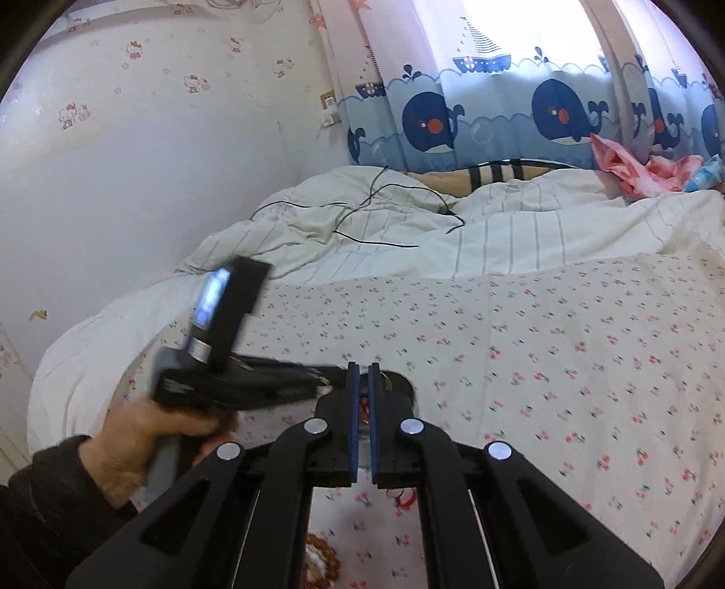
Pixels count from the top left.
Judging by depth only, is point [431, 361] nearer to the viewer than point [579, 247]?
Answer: Yes.
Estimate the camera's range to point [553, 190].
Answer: Close to 60.1 cm.
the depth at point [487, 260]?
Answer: Somewhere near 49.9 cm.
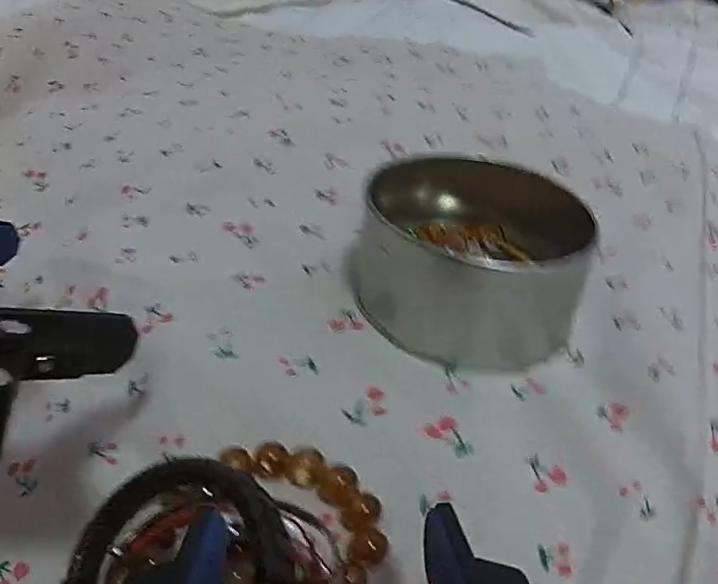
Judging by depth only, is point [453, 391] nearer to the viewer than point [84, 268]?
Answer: Yes.
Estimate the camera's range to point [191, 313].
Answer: Close to 22.4 cm.
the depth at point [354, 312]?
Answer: Somewhere near 23.8 cm.
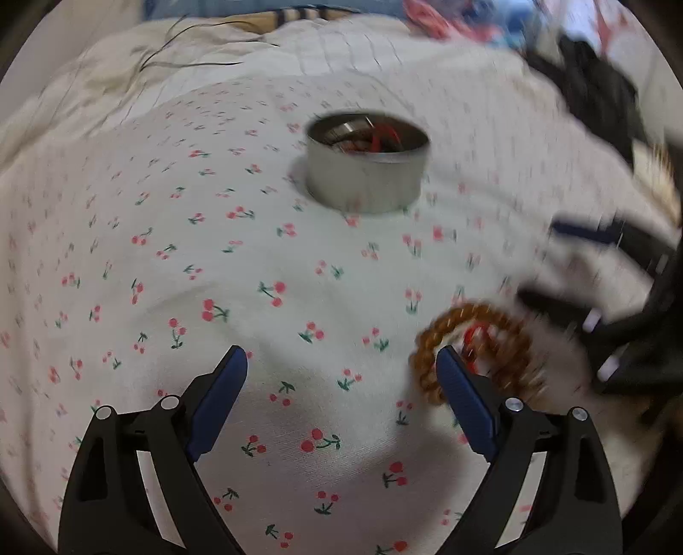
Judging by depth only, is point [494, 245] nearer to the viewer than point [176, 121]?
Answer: Yes.
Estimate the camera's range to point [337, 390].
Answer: Close to 12.0 cm.
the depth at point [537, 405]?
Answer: Somewhere near 11.3 cm.
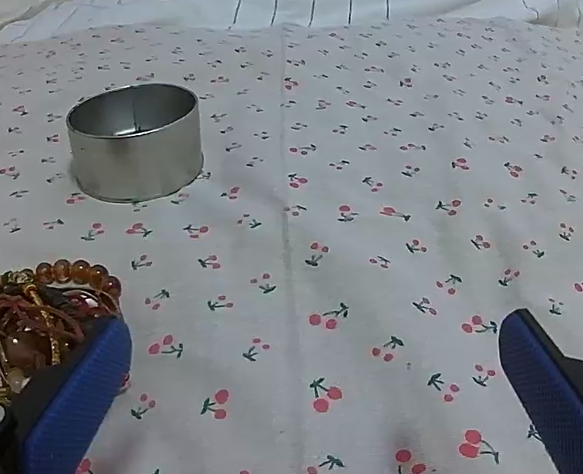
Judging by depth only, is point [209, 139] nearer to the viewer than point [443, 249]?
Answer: No.
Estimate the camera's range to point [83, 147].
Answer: Close to 27.4 cm.
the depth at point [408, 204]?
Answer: Somewhere near 27.4 cm.
